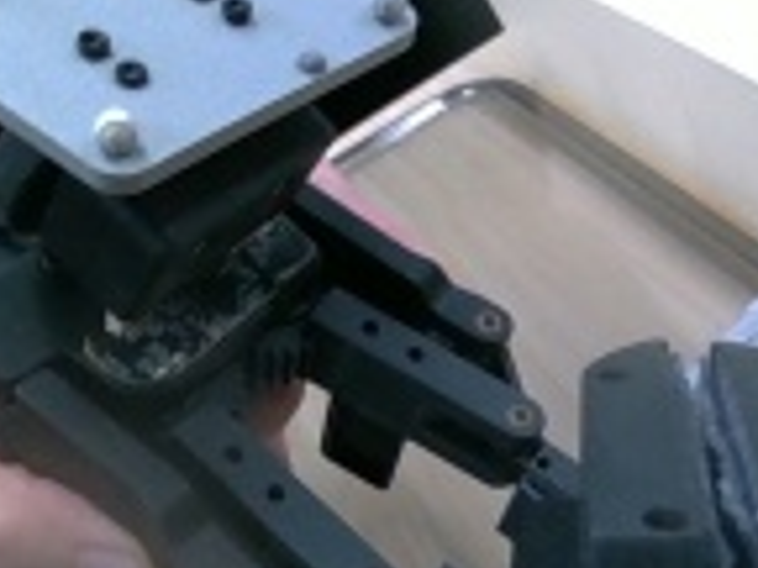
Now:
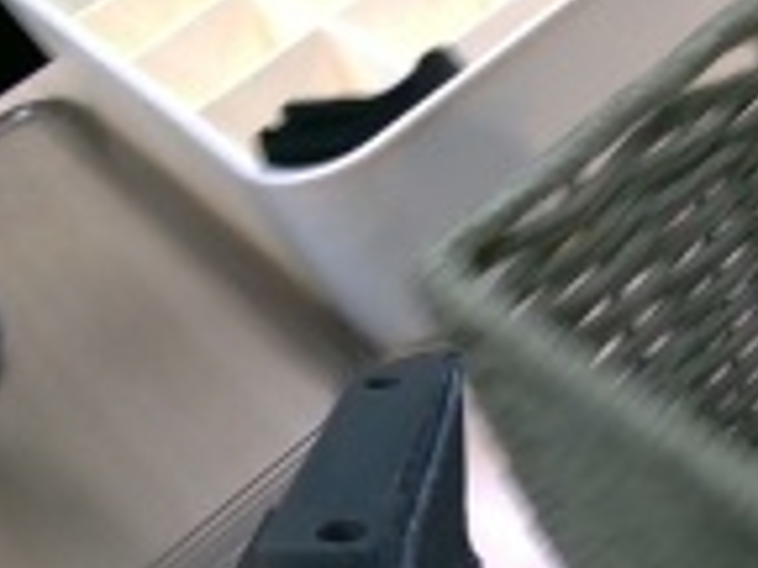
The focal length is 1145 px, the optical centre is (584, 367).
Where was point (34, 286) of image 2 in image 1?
[495, 272]
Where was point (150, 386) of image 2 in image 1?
hidden
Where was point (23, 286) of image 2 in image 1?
[483, 271]
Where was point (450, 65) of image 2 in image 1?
out of view
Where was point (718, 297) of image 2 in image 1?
out of view
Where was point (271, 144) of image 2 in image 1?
out of view
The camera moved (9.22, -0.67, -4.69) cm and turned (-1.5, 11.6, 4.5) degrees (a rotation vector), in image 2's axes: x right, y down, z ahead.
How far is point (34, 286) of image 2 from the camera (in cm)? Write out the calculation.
Match in image 1: (495, 272)
Lens distortion: small
With the camera's turn undone = (495, 272) rotated by (1.5, -11.6, -4.5) degrees = (246, 254)
Disparity in x = 246 − 34 = 212 px
Pixels from centre = 246 − 584 = -338 px
Depth = (focal length × move right − pixels from centre × move ahead) / disparity = (1145 × 9.22 − (-338) × (-4.69)) / 212 = (10556.9 − 1585.22) / 212 = 8971.68 / 212 = 42.3 cm
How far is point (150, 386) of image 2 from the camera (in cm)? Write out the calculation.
Match in image 1: hidden, so can't triangulate
Depth ≈ 36.5 cm
